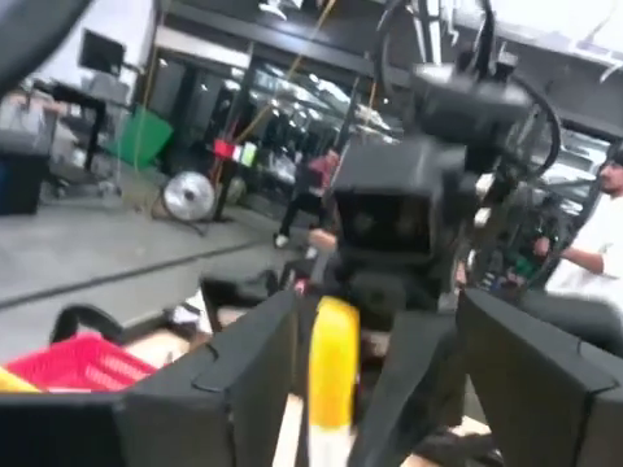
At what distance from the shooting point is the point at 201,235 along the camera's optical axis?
14.095 feet

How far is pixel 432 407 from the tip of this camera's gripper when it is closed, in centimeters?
8.2

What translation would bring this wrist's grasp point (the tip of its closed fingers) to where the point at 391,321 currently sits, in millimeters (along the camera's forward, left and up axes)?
(76, -17, -19)

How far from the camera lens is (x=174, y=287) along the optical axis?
2958 millimetres

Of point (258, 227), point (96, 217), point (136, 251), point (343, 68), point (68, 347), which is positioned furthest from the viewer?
point (258, 227)

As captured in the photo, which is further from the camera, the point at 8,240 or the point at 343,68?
the point at 343,68

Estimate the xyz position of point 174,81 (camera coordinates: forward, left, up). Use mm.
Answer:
(4813, 1517, 1701)

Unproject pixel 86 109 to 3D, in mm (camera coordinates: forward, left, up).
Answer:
(3954, 2031, 1123)

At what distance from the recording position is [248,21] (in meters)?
4.760

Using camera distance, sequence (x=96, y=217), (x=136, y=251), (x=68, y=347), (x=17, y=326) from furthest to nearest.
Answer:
(x=96, y=217)
(x=136, y=251)
(x=17, y=326)
(x=68, y=347)

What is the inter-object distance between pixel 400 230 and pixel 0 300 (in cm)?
255.7

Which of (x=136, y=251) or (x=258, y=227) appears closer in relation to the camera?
(x=136, y=251)

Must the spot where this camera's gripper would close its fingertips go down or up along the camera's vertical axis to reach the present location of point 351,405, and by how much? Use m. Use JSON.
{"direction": "down", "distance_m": 0.042}

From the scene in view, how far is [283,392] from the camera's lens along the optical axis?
0.296 feet

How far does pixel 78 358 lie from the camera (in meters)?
0.542

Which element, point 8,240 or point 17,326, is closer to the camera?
point 17,326

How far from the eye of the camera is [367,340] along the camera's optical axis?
0.186 meters

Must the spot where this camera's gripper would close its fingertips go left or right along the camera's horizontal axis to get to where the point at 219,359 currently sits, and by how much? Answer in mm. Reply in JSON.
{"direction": "left", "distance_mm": 33}

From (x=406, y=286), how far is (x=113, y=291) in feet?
9.107

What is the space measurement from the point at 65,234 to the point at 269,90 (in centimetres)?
252.8

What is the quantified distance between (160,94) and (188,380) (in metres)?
5.291

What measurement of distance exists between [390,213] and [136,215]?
173.31 inches

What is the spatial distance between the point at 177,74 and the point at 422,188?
204.71 inches

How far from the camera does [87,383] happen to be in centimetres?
54.1

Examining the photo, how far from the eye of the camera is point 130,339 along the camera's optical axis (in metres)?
0.656

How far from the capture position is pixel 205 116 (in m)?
4.770

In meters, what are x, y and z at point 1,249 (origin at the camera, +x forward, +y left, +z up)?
(2.671, 1.870, -0.099)
